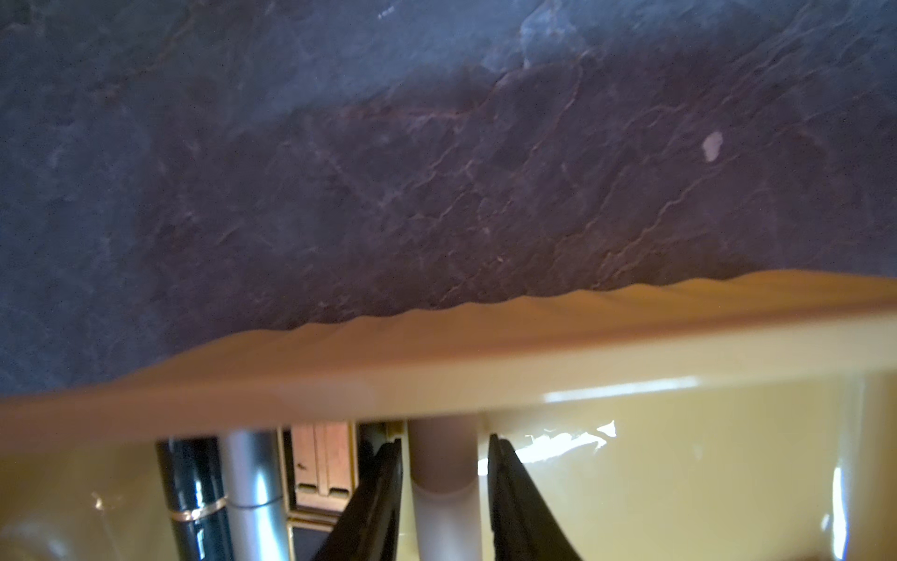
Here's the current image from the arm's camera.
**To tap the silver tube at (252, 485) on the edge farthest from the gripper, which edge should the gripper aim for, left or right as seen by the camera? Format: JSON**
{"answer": "left"}

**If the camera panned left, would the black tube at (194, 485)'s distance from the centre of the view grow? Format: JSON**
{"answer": "no"}

